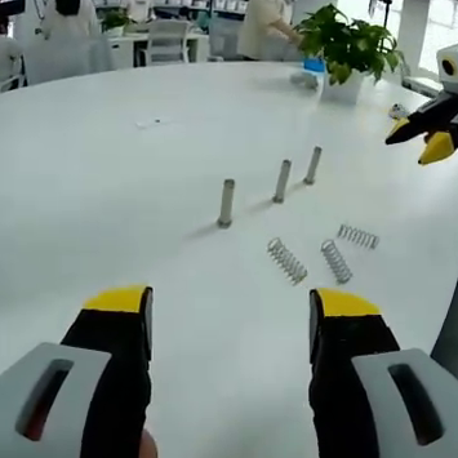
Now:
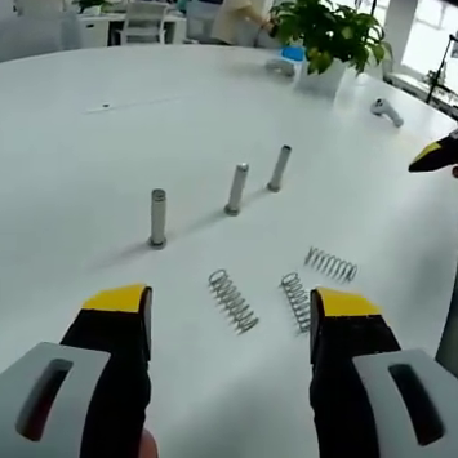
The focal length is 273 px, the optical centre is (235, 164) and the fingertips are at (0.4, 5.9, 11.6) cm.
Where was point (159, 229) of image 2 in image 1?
[226, 211]
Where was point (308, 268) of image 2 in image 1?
[341, 239]
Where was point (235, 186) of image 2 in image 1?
[281, 178]
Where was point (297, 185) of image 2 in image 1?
[328, 180]
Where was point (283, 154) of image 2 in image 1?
[315, 153]
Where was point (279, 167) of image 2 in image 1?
[312, 164]
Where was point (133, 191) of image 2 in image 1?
[180, 193]
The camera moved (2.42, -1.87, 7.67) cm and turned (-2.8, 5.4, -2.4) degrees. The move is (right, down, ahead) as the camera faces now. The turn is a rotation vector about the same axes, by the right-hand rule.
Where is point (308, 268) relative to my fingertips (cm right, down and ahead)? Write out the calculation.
Match in image 1: (341, 239)
Lens distortion: large, but it has little effect on this depth
Corrected for the turn = (341, 239) rotated by (2.8, -5.4, 2.4) degrees = (308, 226)
Shift in y = 226 - 268 = -42 px
Pixels from centre = 226 - 164 = 62 px
Depth = (focal length · move down - pixels from centre · move ahead) / shift = (273 · (-1.87) - 62 · 7.67) / (-42) = (-510.51 - 475.54) / (-42) = -986.05 / (-42) = 23.5 cm
Right of the camera ≈ 6.8 cm
Down from the camera ≈ 9.7 cm
Offset = (right, down, depth) - fingertips = (6.8, 9.7, 23.5) - (0.4, 5.9, 11.6) = (6.4, 3.8, 11.9) cm
Between the fingers? no
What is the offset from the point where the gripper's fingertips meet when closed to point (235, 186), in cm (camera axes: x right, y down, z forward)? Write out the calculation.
Match in image 1: (281, 178)
Lens distortion: small
Corrected for the turn = (281, 178) rotated by (2.8, -5.4, 2.4) degrees = (254, 166)
Shift in y = 166 - 186 = -20 px
Pixels from centre = 166 - 164 = 2 px
Depth = (focal length · move down - pixels from centre · move ahead) / shift = (273 · (-1.87) - 2 · 7.67) / (-20) = (-510.51 - 15.34) / (-20) = -525.85 / (-20) = 26.3 cm
Right of the camera = (x - centre x) · depth / focal length = (235 - 235) · 26.3 / 273 = 0.0 cm
Down from the camera = (y - centre y) · depth / focal length = (186 - 164) · 26.3 / 273 = 2.1 cm
Offset = (right, down, depth) - fingertips = (0.0, 2.1, 26.3) - (0.4, 5.9, 11.6) = (-0.4, -3.8, 14.7) cm
Between the fingers? no
